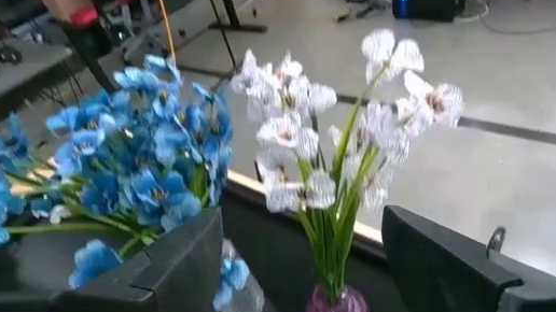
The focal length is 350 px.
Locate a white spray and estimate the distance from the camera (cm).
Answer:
[341,171], 21.4 cm

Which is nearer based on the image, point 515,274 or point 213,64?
point 515,274

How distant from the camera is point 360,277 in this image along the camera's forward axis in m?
0.435

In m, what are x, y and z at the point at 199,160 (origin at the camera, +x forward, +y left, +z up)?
(0.228, 0.051, -0.003)

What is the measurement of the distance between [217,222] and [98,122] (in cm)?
18.3

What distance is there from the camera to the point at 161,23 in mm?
3602

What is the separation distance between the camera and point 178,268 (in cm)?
6.7

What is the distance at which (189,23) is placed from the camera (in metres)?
3.665

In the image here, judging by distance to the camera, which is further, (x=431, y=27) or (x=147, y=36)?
(x=147, y=36)

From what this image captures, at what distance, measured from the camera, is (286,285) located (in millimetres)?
450

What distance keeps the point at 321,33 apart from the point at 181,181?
290.5cm

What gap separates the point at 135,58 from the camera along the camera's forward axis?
3.371 m

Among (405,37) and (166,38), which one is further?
(166,38)

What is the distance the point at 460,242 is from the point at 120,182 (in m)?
0.203

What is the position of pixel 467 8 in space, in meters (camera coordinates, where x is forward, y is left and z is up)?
(2.650, -1.433, 1.124)

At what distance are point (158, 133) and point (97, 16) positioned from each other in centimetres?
224.5

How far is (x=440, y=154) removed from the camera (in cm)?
167.0

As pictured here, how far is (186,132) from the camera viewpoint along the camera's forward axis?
0.224 metres
